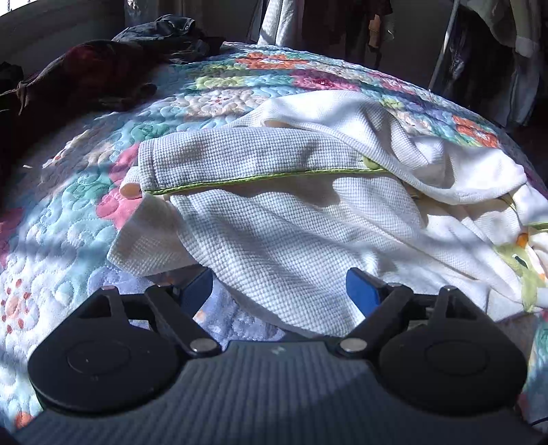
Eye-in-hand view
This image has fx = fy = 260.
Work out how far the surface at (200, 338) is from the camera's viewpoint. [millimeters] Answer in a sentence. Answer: It's roughly 63 mm from the lens.
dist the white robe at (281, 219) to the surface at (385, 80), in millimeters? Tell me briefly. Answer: Around 641 mm.
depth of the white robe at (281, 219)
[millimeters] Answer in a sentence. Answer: I'd say 183 mm.
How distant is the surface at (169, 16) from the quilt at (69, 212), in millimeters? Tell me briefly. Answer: Roughly 684 mm.
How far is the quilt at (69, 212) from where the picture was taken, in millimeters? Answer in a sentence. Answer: It's 198 mm away.
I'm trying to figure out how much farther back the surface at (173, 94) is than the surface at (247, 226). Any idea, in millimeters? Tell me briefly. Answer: 218 mm more distance.
